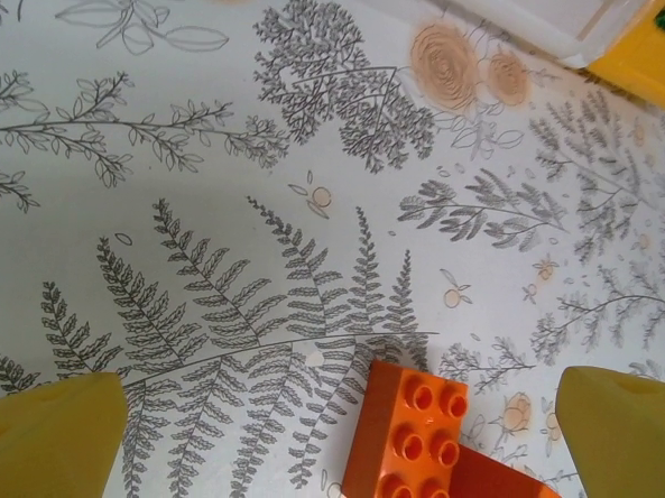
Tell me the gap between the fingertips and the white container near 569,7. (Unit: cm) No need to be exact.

18 cm from the fingertips.

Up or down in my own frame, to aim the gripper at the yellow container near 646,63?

For pointing at the yellow container near 646,63, the required vertical shift in the end effector's frame is up.

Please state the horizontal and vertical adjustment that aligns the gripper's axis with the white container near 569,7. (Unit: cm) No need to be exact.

The sideways and vertical offset from the gripper's axis to the white container near 569,7 is 10 cm to the right and 8 cm up.

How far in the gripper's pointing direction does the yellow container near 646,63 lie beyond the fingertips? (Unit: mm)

Roughly 155 mm ahead of the tips.

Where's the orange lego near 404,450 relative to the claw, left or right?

Right, as far as I can tell.

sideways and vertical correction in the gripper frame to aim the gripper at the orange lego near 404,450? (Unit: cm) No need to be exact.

The sideways and vertical offset from the gripper's axis to the orange lego near 404,450 is 2 cm to the right and 6 cm down.

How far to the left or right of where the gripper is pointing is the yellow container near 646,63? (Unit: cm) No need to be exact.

For the yellow container near 646,63: 15 cm to the right.

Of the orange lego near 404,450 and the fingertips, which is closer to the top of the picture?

The fingertips are nearer the top of the picture than the orange lego near 404,450.

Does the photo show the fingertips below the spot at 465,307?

Yes.

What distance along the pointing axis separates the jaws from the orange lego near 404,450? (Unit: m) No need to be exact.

Approx. 0.03 m.

